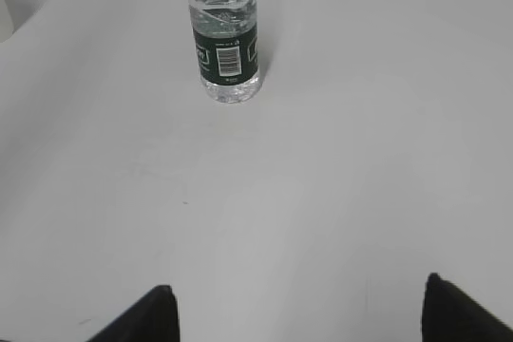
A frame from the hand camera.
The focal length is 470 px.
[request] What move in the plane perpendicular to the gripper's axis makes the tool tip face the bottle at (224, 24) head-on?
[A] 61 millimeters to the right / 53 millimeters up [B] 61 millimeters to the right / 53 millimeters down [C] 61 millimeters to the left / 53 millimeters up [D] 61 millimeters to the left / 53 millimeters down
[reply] [C]
